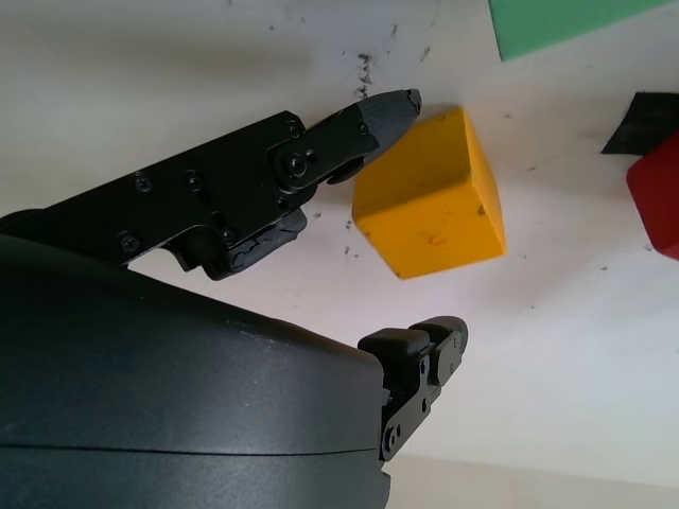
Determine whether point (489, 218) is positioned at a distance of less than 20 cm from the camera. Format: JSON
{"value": true}
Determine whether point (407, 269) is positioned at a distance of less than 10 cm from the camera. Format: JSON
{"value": false}
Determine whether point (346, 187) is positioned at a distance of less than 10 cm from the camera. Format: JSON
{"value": false}
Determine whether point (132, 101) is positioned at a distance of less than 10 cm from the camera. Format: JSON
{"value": false}
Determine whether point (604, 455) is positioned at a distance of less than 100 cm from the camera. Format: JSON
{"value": true}
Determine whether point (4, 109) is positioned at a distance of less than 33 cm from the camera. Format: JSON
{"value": true}
